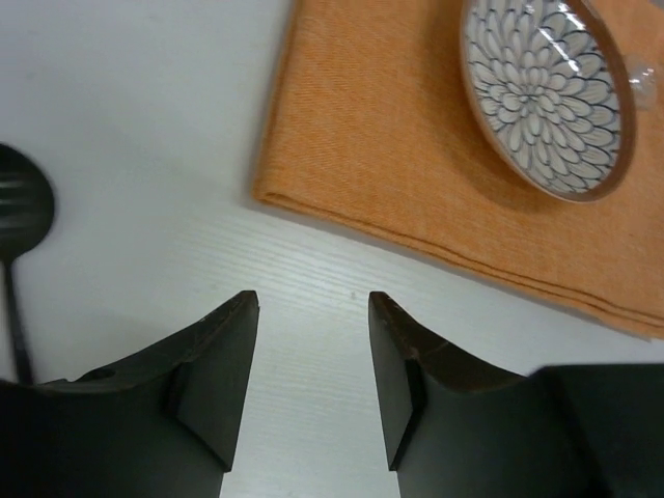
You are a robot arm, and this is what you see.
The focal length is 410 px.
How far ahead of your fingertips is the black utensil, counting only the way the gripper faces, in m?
0.05 m forward.
